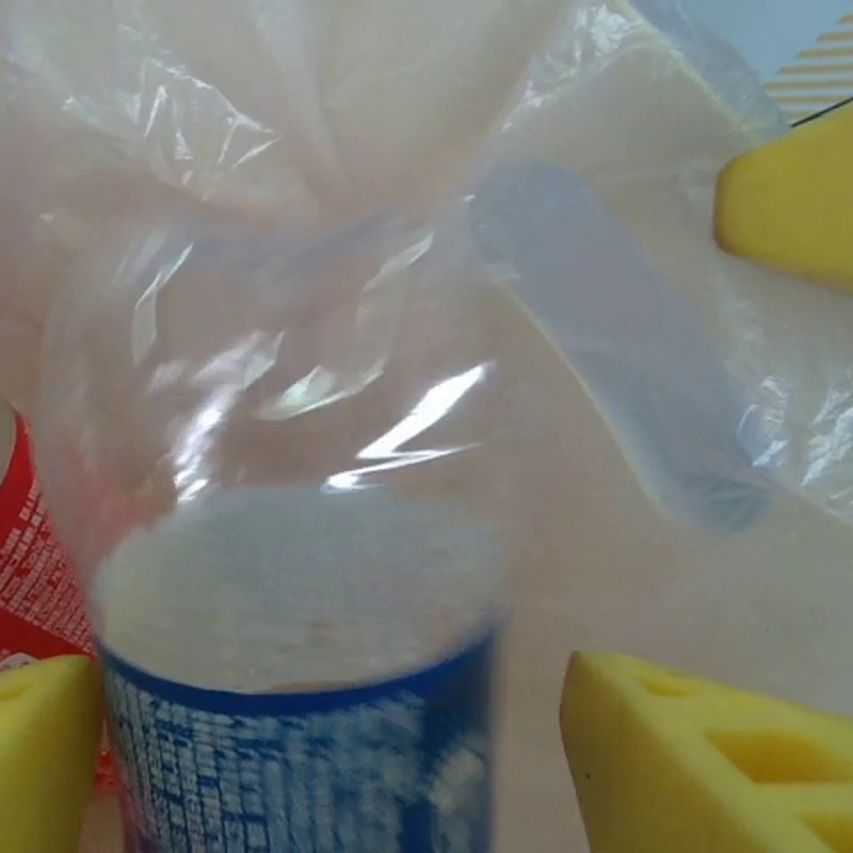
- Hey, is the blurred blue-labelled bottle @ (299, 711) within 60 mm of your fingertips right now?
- Yes.
